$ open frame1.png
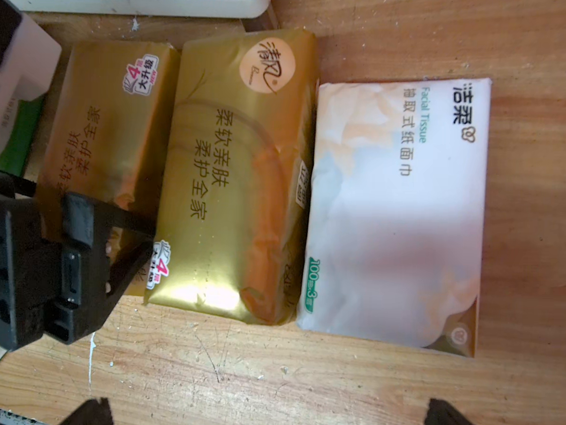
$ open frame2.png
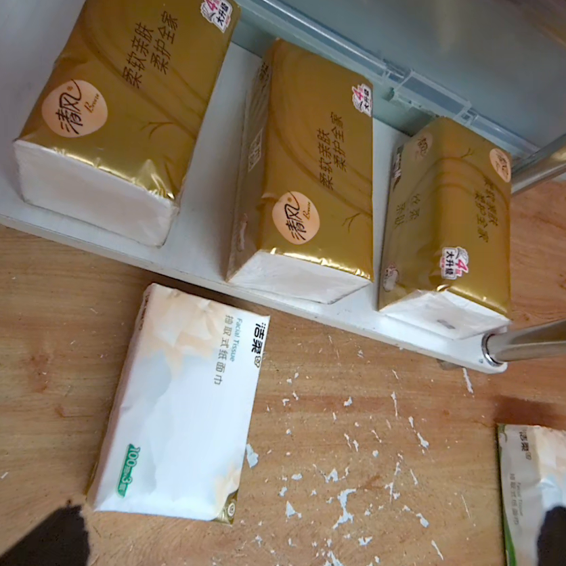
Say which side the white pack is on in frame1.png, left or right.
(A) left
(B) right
B
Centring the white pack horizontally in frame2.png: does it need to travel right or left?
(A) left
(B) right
B
